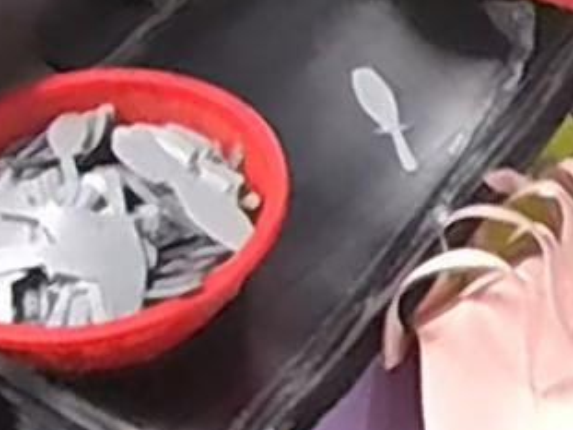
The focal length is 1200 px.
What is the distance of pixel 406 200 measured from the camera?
1420 mm

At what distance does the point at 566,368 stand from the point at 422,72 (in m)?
0.436

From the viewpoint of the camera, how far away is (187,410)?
4.270ft

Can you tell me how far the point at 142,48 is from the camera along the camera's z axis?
166.0 cm

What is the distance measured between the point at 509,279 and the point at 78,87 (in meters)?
0.536

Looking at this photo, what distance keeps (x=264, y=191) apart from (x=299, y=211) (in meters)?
0.116

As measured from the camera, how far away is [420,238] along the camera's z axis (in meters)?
1.388

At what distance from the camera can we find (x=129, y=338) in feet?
3.805

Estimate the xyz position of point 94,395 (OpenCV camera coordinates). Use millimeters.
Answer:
(-199, 188, 1296)

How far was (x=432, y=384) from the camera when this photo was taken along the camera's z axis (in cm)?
136.0

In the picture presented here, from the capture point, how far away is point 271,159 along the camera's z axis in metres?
1.345

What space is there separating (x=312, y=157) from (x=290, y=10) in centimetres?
27.9

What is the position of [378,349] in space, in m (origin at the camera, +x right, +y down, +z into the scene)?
(0.103, 0.149, 1.340)

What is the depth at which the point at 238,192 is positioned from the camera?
1.309m

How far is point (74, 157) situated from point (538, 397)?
0.580m

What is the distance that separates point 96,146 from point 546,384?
572mm

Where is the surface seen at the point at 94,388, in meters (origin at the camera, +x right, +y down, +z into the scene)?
(-0.200, 0.180, 1.298)

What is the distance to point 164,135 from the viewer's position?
1.348 meters
